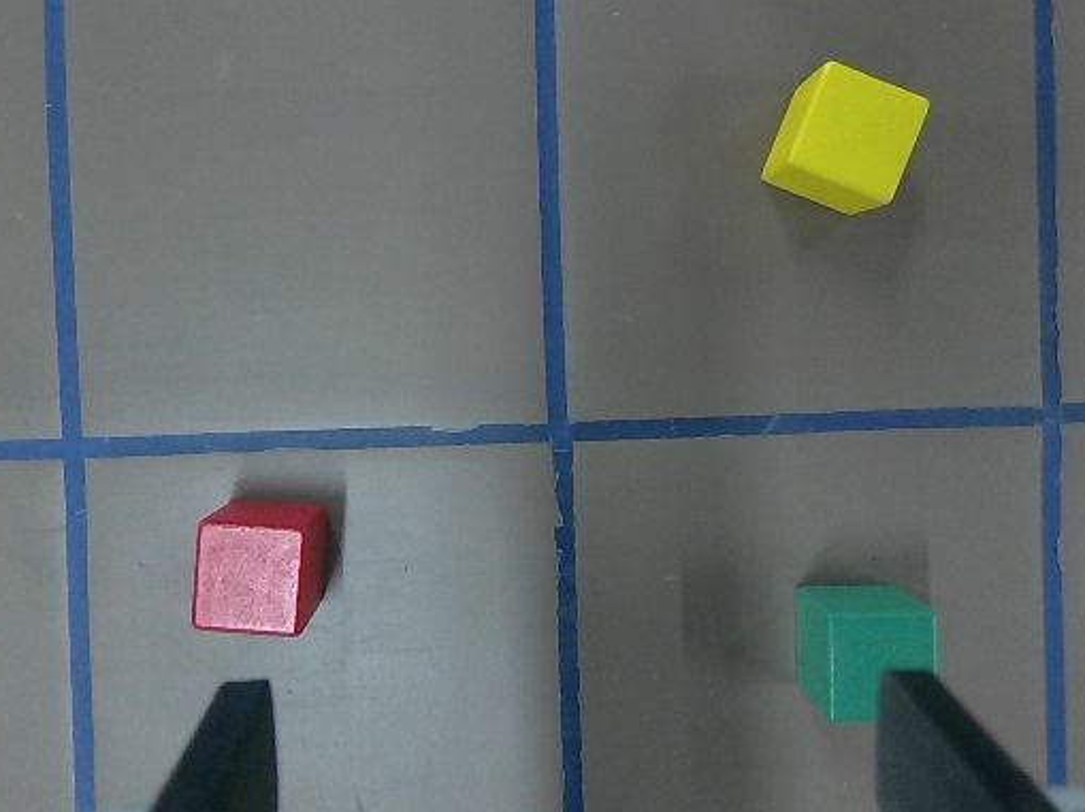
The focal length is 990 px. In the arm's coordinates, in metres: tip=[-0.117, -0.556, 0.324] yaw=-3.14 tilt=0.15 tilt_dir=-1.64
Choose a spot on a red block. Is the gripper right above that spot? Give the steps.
Red block: at (261, 550)
Where the gripper would land: (517, 484)
Offset right in the image: about -0.115 m
Offset up in the image: about -0.022 m
Image right, in the arm's axes = (cos(yaw), sin(yaw)) = (cos(-3.14), sin(-3.14)) = (-1.000, -0.002)
Image up, in the arm's axes = (-sin(yaw), cos(yaw)) = (0.002, -1.000)
Move = offset right * image right + offset up * image up = -0.115 * (-1.000, -0.002) + (-0.022) * (0.002, -1.000) = (0.115, 0.022) m
Goal = tip + move = (-0.117, -0.556) + (0.115, 0.022) = (-0.002, -0.534) m
Distance to move = sqrt(0.115^2 + 0.022^2) = 0.117 m
Lined up (within 0.02 m)? 0.117 >= 0.02, so no
